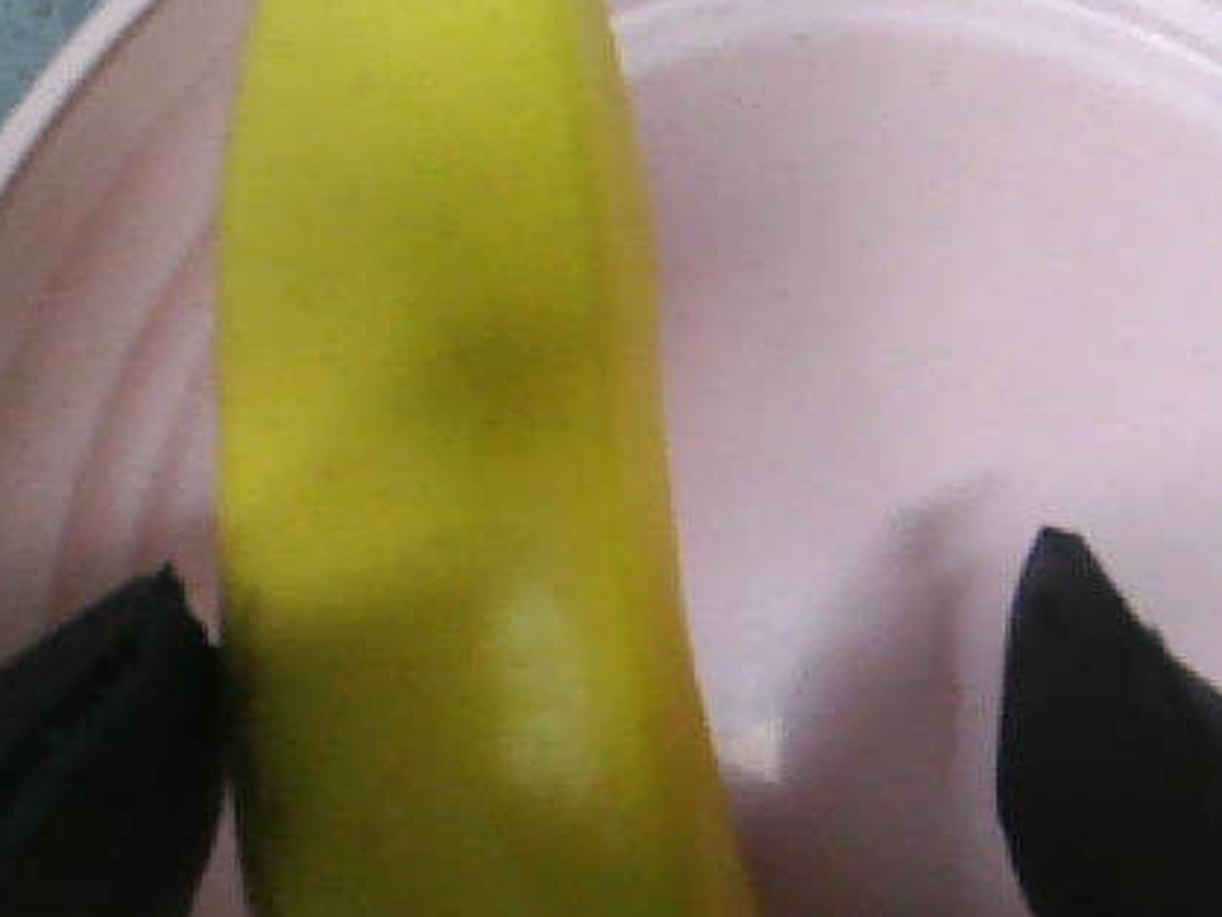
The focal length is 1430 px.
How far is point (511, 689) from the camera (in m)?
0.101
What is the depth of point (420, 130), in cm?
10.9
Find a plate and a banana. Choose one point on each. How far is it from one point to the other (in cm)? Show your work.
Plate: pixel (1112, 92), depth ≈ 15.7 cm
Banana: pixel (502, 897), depth ≈ 9.9 cm
Gap in the image plane ≈ 9.0 cm
Depth gap = 15.7 - 9.9 = 5.8 cm
Straight-line distance = sqrt(gap in the image plane^2 + depth gap^2) = sqrt(9.0^2 + 5.8^2) = 10.7 cm
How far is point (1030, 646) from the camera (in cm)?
11.7
